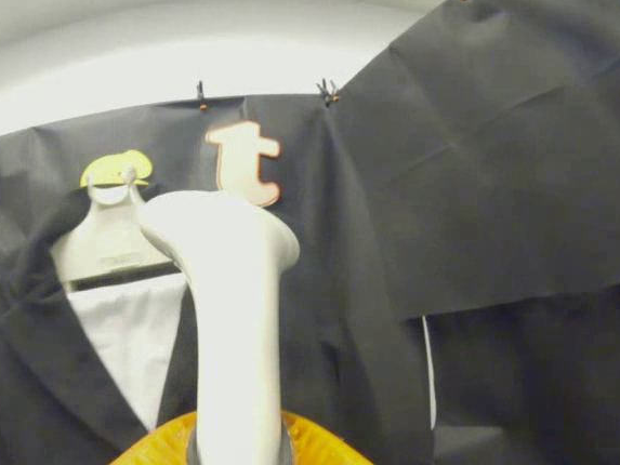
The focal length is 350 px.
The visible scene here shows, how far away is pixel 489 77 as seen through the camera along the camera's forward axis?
56.1 centimetres

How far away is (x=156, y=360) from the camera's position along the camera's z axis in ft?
0.85

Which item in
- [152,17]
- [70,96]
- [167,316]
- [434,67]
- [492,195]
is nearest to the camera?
[167,316]

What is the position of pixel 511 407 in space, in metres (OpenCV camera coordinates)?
(0.510, 0.439, 0.620)

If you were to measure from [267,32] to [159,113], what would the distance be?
632 mm

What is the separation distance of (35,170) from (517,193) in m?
1.06

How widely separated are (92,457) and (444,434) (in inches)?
36.31

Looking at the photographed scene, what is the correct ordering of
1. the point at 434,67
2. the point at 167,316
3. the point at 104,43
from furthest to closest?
the point at 104,43, the point at 434,67, the point at 167,316

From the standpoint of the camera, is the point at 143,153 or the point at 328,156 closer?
the point at 143,153

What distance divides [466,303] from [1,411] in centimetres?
78.2

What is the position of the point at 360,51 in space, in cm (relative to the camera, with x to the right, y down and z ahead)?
(24.0, -83.0, 120.1)

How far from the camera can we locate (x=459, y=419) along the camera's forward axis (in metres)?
0.76

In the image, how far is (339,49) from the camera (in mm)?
1190

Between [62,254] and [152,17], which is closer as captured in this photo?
[62,254]

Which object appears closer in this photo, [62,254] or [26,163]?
[62,254]

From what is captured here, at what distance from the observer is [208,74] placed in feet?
3.22

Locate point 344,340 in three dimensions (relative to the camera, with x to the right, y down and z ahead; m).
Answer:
(0.038, 0.122, 0.335)

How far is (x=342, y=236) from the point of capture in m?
0.99

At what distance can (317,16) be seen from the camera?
1133 millimetres

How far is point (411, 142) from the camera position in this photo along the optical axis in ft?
2.57

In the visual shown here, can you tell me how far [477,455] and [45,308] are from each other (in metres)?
1.02

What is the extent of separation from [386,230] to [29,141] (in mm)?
974

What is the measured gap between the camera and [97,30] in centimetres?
90.3
